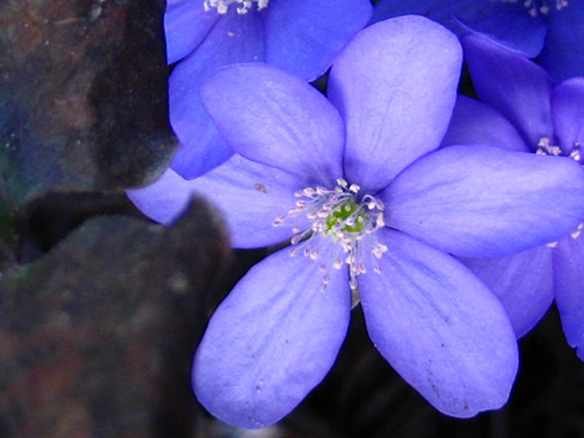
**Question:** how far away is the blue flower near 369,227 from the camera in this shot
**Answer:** 97mm

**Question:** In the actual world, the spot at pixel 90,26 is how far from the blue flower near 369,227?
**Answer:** 23mm

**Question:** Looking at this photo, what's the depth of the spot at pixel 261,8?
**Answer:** 104mm

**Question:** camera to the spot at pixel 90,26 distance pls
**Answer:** 90mm

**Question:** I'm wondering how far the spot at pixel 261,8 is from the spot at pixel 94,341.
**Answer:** 30mm

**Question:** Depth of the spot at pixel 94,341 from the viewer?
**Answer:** 83mm

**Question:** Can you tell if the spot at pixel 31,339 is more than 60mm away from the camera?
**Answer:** Yes

